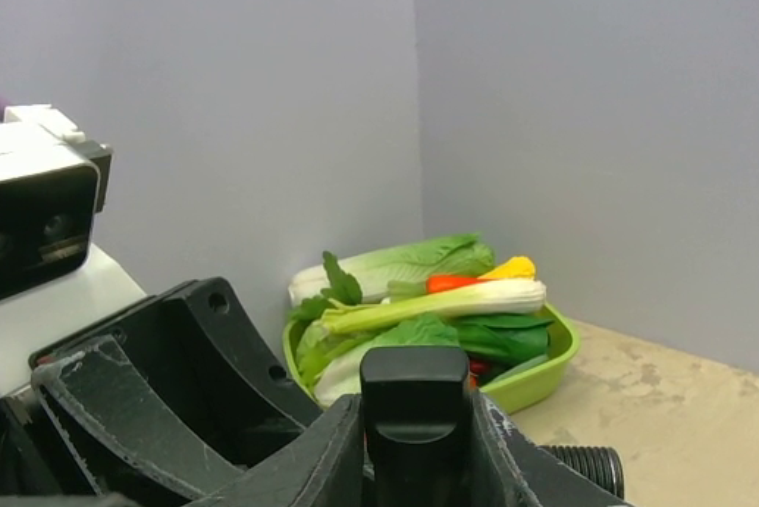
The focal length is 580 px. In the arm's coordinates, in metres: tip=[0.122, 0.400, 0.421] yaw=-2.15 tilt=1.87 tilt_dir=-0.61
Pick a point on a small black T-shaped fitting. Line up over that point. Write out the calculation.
Small black T-shaped fitting: at (416, 387)
Going straight down, the gripper lands at: (411, 406)
Error right in the image ≈ 0.003 m
Error up in the image ≈ -0.014 m, after correcting for the viewing angle (in raw pixels, the point is above the landing spot)
Image right, in the arm's axes = (cos(yaw), sin(yaw)) = (cos(-2.15), sin(-2.15)) = (-0.547, -0.837)
Image up, in the arm's axes = (-sin(yaw), cos(yaw)) = (0.837, -0.547)
Move = error right × image right + error up × image up = 0.003 × (-0.547, -0.837) + (-0.014) × (0.837, -0.547) = (-0.013, 0.005) m
New position = tip + move = (0.122, 0.400) + (-0.013, 0.005) = (0.109, 0.405) m
Length of the move = √((-0.013)² + 0.005²) = 0.014 m
Lined up before the move (within 0.02 m)? 0.014 < 0.02, so yes
